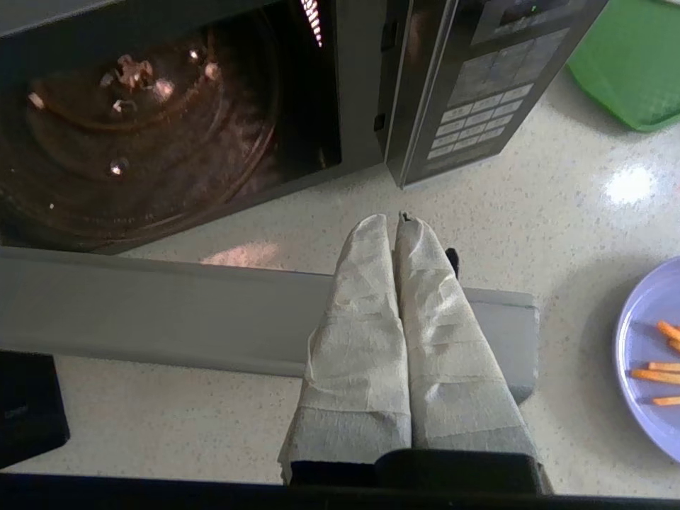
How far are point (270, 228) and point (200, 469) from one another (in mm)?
219

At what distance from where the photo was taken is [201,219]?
417mm

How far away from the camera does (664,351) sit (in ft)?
1.310

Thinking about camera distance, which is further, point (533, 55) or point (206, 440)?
point (206, 440)

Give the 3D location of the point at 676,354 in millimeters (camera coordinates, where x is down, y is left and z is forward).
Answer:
(88, -298, 398)

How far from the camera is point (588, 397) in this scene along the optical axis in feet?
1.325

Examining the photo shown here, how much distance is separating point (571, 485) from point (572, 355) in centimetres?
11.3

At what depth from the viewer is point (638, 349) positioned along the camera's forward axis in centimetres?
40.2

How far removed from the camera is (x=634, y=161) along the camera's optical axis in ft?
1.411

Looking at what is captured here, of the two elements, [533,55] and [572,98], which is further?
[572,98]

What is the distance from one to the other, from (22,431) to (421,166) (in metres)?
0.401

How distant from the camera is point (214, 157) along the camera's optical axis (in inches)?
15.55

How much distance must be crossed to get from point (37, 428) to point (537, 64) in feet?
1.548

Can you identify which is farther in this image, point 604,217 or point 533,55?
point 604,217

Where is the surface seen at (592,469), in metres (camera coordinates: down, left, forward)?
(0.189, -0.222, 0.396)

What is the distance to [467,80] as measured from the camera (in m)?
0.252

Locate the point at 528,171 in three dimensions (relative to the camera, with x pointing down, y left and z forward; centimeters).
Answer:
(-8.0, -17.8, 43.2)

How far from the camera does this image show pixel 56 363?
0.403 meters

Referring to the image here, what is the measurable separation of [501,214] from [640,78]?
7.72 inches

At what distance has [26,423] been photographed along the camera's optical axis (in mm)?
390

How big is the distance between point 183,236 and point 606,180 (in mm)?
403
